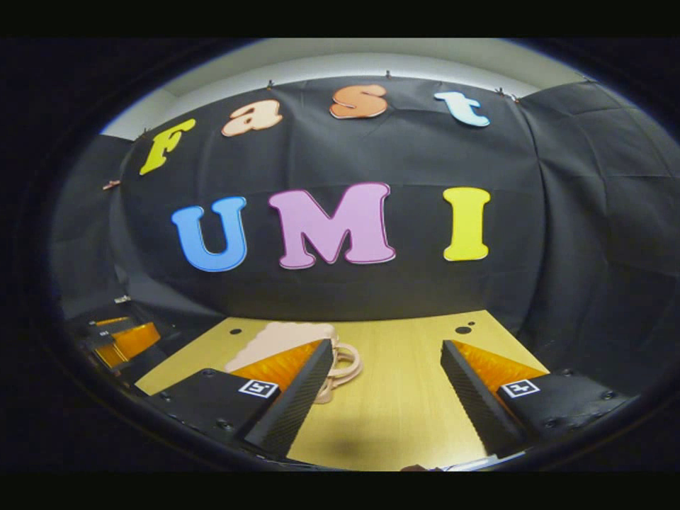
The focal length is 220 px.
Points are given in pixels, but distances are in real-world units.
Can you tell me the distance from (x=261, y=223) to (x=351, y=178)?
1.066ft

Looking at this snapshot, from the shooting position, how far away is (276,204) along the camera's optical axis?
2.061ft

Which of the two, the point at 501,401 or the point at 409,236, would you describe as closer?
the point at 501,401

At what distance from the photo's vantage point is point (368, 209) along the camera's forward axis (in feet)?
1.958

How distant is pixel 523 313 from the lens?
0.621 metres

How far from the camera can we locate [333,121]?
54.2 centimetres

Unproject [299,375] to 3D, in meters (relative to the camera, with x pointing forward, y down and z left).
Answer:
(0.091, 0.068, 0.024)

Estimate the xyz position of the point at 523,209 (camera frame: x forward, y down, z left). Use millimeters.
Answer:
(520, -207, -624)

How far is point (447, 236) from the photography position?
590 millimetres

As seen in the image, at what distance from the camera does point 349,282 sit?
2.217ft

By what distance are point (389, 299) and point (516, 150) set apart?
31.45 inches

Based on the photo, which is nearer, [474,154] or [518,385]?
[518,385]

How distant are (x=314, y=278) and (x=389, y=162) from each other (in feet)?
1.520

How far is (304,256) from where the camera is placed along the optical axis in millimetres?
665

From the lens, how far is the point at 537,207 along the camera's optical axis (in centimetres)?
50.3

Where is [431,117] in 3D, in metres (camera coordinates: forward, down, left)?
(0.493, -0.522, -0.256)

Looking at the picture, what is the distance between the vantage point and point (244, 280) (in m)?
0.729

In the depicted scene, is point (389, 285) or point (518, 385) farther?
point (389, 285)

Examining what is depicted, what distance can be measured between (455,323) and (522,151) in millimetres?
793

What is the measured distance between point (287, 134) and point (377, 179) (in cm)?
35.5

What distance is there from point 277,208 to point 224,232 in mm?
240
